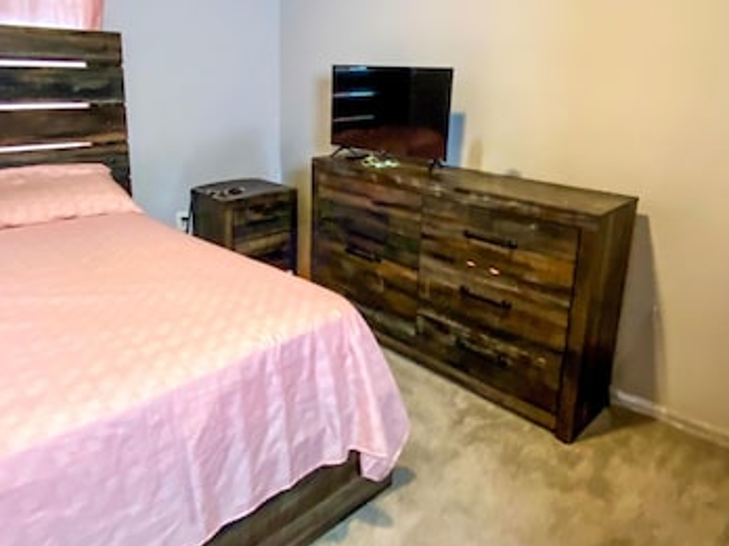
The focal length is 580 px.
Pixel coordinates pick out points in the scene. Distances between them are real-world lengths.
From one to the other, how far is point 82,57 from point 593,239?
257 cm

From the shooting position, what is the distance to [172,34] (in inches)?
124

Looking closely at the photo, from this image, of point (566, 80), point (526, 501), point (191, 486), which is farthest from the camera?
point (566, 80)

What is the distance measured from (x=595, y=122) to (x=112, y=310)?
2010mm

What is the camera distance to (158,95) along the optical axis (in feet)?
10.5

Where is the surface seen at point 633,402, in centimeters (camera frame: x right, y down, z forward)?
(116, 54, 262)

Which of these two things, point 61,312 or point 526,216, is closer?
point 61,312

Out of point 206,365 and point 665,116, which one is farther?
point 665,116

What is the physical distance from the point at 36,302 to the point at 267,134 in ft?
7.80

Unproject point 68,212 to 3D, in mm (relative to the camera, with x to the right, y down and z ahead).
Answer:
(-1337, -285, 2554)

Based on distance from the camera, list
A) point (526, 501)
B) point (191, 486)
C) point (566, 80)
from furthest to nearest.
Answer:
point (566, 80) → point (526, 501) → point (191, 486)

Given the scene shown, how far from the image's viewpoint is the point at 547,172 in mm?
2611

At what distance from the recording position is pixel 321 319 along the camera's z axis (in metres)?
1.72

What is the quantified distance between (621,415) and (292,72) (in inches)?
106

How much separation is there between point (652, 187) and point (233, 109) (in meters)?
2.47

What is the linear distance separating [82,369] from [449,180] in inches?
65.8

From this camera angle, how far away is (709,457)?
2332 millimetres

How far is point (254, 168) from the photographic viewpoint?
3843 mm

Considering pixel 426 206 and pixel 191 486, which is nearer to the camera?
pixel 191 486

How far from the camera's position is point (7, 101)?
263 centimetres

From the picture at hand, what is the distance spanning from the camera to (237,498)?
1.54 meters

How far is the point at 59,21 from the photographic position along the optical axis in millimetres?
2716

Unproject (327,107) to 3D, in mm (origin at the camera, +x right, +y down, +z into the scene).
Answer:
(-235, -1064, 3557)
